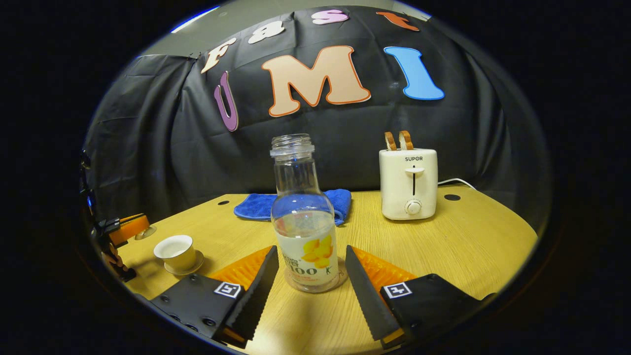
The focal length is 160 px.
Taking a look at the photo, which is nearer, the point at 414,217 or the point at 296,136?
the point at 296,136

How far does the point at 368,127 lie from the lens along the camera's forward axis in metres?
0.454

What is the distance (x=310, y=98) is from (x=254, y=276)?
0.548m

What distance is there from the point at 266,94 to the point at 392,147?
0.506 m

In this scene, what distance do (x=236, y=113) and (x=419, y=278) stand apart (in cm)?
75.0

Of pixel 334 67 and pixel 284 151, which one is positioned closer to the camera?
pixel 284 151

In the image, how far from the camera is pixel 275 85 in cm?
48.0

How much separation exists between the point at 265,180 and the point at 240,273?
571mm

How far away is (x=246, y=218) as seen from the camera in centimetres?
38.7

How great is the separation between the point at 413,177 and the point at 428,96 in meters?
0.392

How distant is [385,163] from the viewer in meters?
0.274

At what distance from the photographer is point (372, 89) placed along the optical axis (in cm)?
40.6

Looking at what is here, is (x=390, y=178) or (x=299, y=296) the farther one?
(x=390, y=178)

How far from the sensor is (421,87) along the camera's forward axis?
13.69 inches

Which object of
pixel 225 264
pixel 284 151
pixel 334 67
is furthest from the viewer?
pixel 334 67

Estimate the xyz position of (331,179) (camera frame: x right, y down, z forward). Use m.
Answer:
(0.053, -0.010, 0.542)

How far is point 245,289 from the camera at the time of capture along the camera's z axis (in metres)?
0.068

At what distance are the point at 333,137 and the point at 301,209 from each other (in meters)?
0.430

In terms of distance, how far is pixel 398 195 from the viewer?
26.5cm

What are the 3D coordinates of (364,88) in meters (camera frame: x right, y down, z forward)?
(0.156, -0.343, 0.410)

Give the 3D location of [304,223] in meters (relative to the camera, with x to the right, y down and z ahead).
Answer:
(-0.008, 0.034, 0.112)

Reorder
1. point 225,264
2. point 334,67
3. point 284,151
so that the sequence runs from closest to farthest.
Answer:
1. point 284,151
2. point 225,264
3. point 334,67

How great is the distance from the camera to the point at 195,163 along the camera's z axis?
2.400 feet
